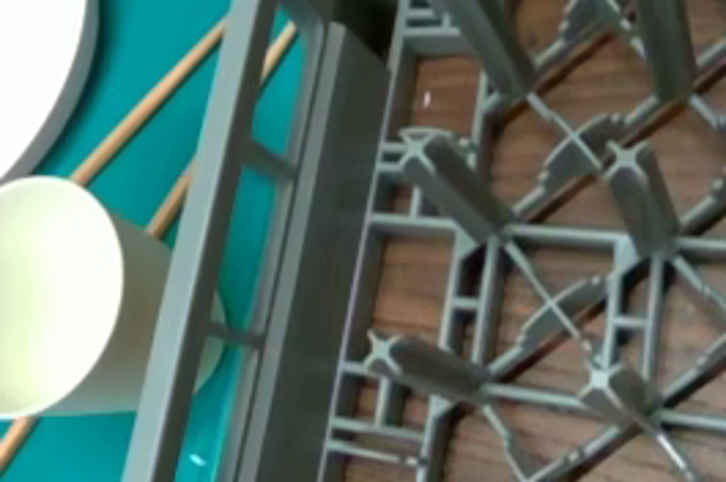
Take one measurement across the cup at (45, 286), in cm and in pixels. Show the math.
Actual size ≈ 7.4 cm
Endpoints: (16, 417), (69, 182)
Apparent size = √((69 - 16)² + (417 - 182)²) = 241 px
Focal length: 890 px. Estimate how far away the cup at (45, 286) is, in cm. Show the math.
Depth = focal length × actual size / apparent size = 890 × 7.4 / 241 = 27.3 cm
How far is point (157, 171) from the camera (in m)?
0.373
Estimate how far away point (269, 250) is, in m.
0.272
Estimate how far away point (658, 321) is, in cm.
26.9
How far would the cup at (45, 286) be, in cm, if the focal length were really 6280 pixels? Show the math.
Depth = focal length × actual size / apparent size = 6280 × 7.4 / 241 = 192.8 cm
